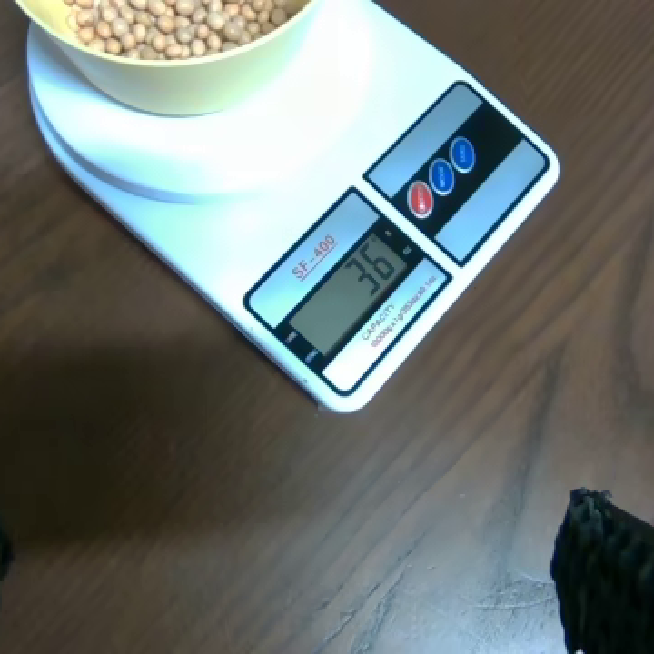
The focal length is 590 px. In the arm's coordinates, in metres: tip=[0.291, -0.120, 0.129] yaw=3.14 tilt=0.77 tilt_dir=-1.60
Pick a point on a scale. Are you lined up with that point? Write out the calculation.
Scale: at (327, 200)
Going straight down, the gripper lands at: (274, 525)
Error right in the image ≈ 0.019 m
Error up in the image ≈ 0.125 m
Image right, in the arm's axes = (cos(yaw), sin(yaw)) = (cos(3.14), sin(3.14)) = (-1.000, 0.002)
Image up, in the arm's axes = (-sin(yaw), cos(yaw)) = (-0.002, -1.000)
Move = error right × image right + error up × image up = 0.019 × (-1.000, 0.002) + 0.125 × (-0.002, -1.000) = (-0.019, -0.125) m
Goal = tip + move = (0.291, -0.120) + (-0.019, -0.125) = (0.272, -0.245) m
Distance to move = √((-0.019)² + (-0.125)²) = 0.126 m
Lined up (within 0.02 m)? 0.126 ≥ 0.02, so no
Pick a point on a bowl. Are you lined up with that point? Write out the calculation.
Bowl: at (182, 88)
Going straight down, the gripper lands at: (274, 525)
Error right in the image ≈ -0.035 m
Error up in the image ≈ 0.149 m
Image right, in the arm's axes = (cos(yaw), sin(yaw)) = (cos(3.14), sin(3.14)) = (-1.000, 0.002)
Image up, in the arm's axes = (-sin(yaw), cos(yaw)) = (-0.002, -1.000)
Move = error right × image right + error up × image up = -0.035 × (-1.000, 0.002) + 0.149 × (-0.002, -1.000) = (0.035, -0.149) m
Goal = tip + move = (0.291, -0.120) + (0.035, -0.149) = (0.326, -0.269) m
Distance to move = √(0.035² + (-0.149)²) = 0.153 m
Lined up (within 0.02 m)? 0.153 ≥ 0.02, so no
